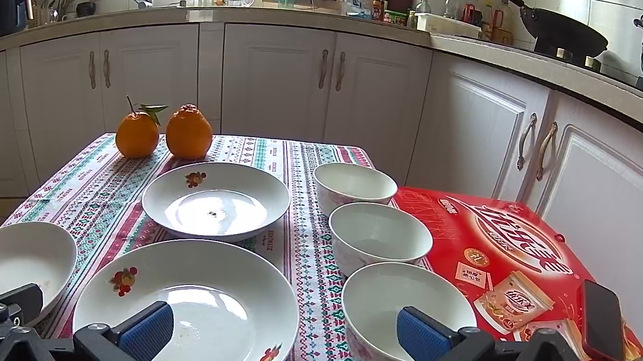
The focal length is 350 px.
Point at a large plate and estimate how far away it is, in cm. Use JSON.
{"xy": [16, 255], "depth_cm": 31.1}
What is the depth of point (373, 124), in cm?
125.0
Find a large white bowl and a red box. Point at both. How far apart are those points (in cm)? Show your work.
Large white bowl: at (216, 200), depth ≈ 46.3 cm
Red box: at (494, 246), depth ≈ 45.2 cm
Difference in the image plane ≈ 40.8 cm
Depth difference = 46.3 − 45.2 = 1.1 cm
Distance = √(difference in the image plane² + depth difference²) = √(40.8² + 1.1²) = 40.8 cm
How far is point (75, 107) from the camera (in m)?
1.09
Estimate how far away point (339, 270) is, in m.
0.35
